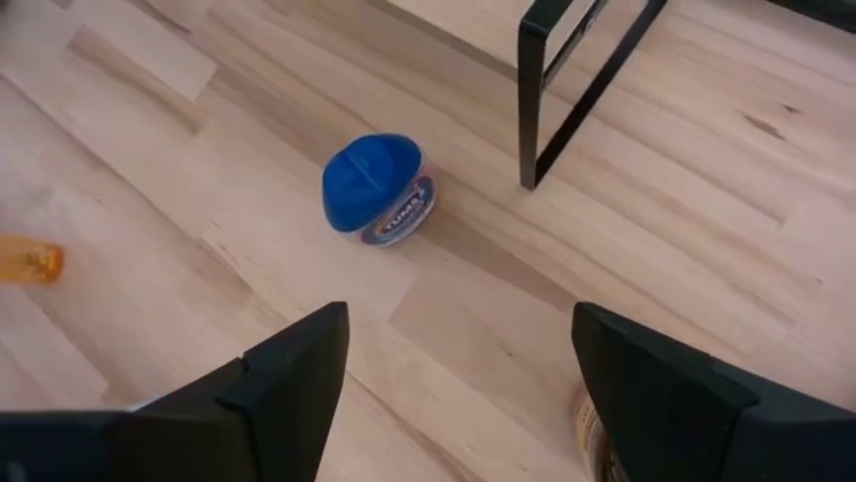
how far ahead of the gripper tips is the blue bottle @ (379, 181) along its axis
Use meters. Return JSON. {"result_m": 0.147}
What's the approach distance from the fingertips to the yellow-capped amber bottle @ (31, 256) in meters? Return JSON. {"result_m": 0.247}
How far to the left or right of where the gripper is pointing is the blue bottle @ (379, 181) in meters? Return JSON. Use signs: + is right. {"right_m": -0.037}
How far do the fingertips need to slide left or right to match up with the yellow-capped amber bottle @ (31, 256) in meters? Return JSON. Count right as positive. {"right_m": -0.351}
